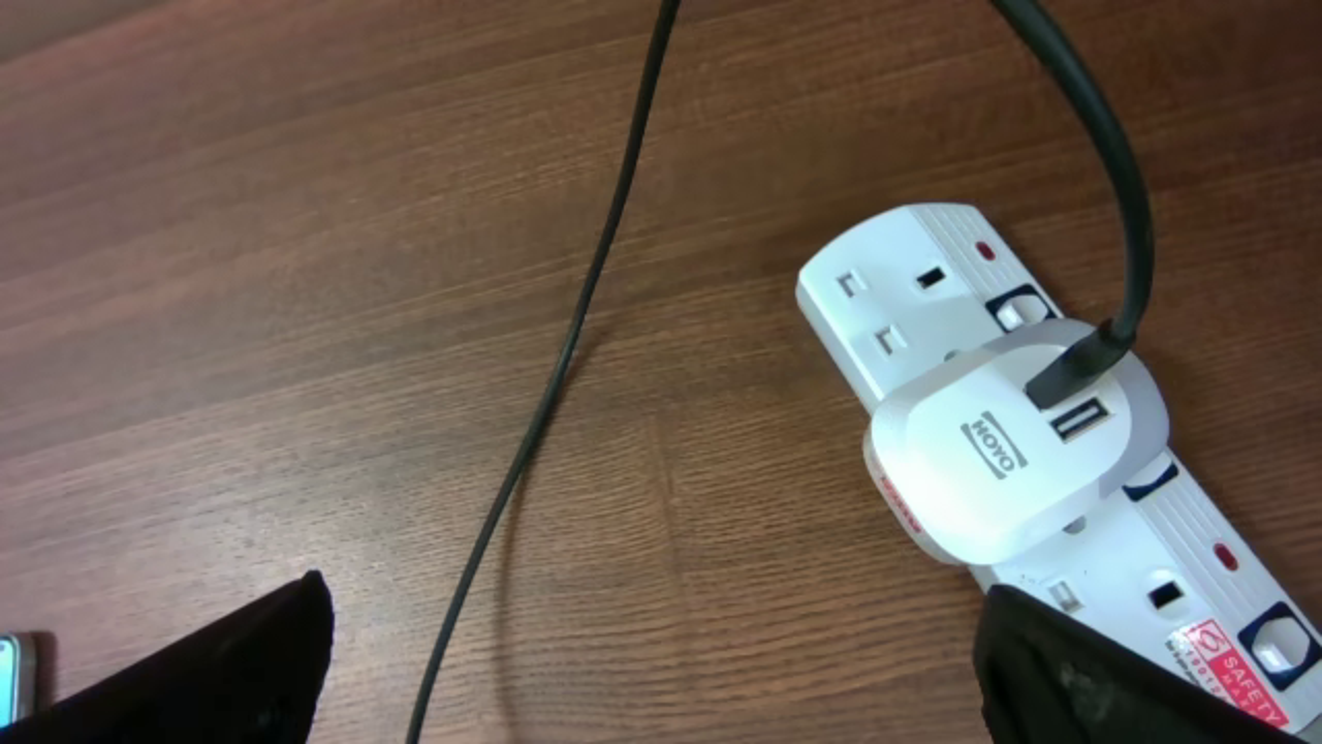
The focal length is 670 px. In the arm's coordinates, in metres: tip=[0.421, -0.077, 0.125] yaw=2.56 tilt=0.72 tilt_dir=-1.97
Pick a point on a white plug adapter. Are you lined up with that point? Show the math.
White plug adapter: pixel (994, 468)
Spot straight below the gripper: (717, 587)
Gap right in the image ≈ 0.073 m
Gap up in the image ≈ 0.031 m
Image right, in the arm's axes = (cos(yaw), sin(yaw)) = (cos(2.56), sin(2.56)) = (-0.836, 0.549)
Image up, in the arm's axes = (-sin(yaw), cos(yaw)) = (-0.549, -0.836)
Move = gap right * image right + gap up * image up = 0.073 * (-0.836, 0.549) + 0.031 * (-0.549, -0.836) = (-0.078, 0.014) m
Goal = tip + move = (0.421, -0.077) + (-0.078, 0.014) = (0.343, -0.063) m
Length of the move = sqrt((-0.078)^2 + 0.014^2) = 0.079 m
Lined up (within 0.02 m)? 0.079 >= 0.02, so no
